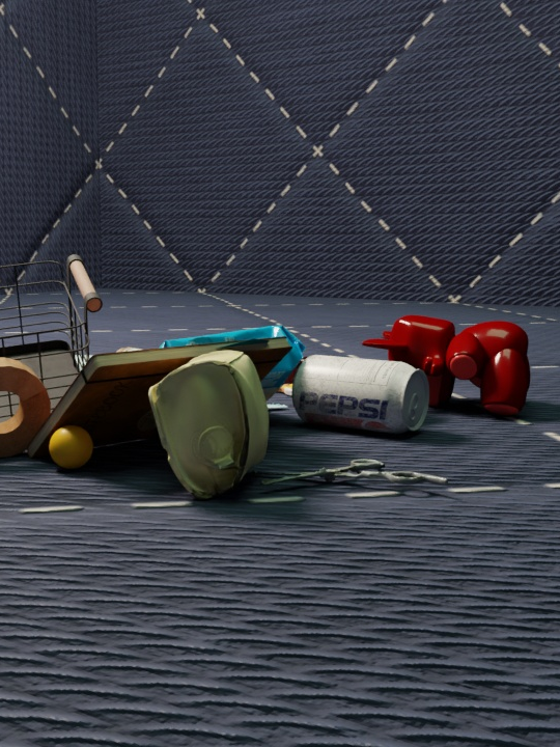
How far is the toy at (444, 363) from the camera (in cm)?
118.5
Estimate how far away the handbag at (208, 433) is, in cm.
81.4
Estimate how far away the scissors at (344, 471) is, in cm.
81.9
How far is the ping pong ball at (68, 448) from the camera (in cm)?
87.4
